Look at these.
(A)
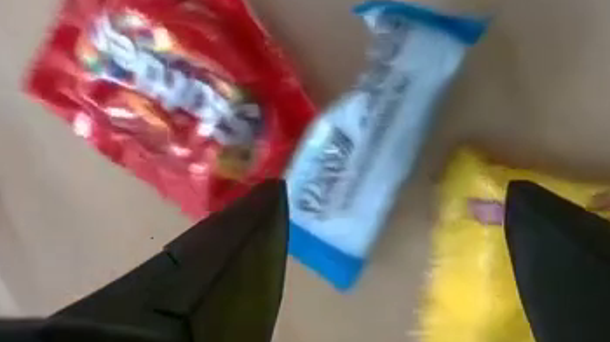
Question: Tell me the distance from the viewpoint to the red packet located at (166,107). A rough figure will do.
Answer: 161 millimetres.

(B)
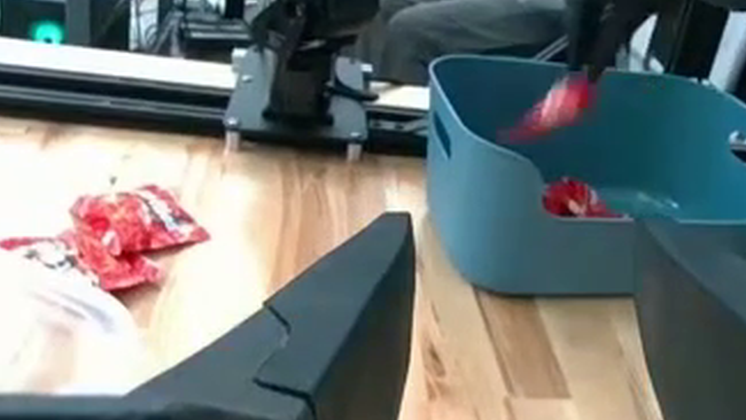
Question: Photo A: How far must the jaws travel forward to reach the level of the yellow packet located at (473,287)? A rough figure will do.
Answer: 30 millimetres.

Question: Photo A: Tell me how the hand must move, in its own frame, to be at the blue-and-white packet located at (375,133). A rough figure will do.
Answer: Left: 5 millimetres; up: 4 millimetres; forward: 30 millimetres.

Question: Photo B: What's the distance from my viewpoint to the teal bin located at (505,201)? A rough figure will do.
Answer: 487 millimetres.

